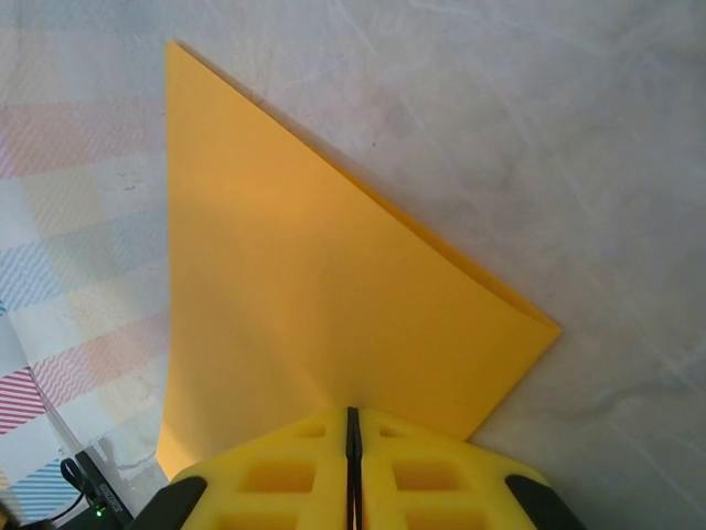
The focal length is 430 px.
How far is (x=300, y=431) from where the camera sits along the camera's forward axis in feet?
0.256

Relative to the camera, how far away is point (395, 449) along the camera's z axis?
7.0 centimetres

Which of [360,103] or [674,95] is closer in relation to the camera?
[674,95]

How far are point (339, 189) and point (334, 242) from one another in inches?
0.44

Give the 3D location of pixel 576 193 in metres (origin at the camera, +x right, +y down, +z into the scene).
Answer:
(0.026, -0.008, 0.048)

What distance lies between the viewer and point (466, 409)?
0.231ft

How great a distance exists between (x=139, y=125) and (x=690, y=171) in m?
0.119

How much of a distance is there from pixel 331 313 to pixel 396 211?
0.030 meters

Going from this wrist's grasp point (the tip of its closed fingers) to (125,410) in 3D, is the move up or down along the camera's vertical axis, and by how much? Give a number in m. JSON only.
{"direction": "down", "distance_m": 0.051}

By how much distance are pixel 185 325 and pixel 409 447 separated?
3.82 inches

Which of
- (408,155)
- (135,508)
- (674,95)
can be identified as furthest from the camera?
(135,508)

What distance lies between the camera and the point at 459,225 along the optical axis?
6.0cm

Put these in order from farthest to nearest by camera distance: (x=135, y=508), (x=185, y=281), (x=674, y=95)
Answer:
(x=135, y=508) > (x=185, y=281) > (x=674, y=95)

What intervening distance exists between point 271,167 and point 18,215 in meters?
0.278

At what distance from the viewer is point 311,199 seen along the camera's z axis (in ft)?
0.262

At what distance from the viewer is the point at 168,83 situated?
98 mm

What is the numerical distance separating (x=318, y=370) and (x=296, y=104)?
0.058 m

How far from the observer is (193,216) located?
0.371 feet

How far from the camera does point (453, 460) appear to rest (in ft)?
0.223

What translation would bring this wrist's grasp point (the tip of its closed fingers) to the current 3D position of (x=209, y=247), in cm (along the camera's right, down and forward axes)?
(-3.8, -4.0, 2.2)

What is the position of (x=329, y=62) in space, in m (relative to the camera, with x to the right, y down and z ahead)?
(-0.003, -0.031, 0.065)

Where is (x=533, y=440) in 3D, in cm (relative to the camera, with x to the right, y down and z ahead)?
(2.8, 2.6, 6.4)

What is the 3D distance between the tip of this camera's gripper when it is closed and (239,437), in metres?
0.068

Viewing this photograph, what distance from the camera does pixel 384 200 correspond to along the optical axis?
67mm

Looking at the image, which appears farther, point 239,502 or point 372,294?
point 372,294

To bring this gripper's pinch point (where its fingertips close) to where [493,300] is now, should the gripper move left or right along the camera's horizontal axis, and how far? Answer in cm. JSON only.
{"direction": "right", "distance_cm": 1.9}

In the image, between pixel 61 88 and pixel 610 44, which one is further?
pixel 61 88
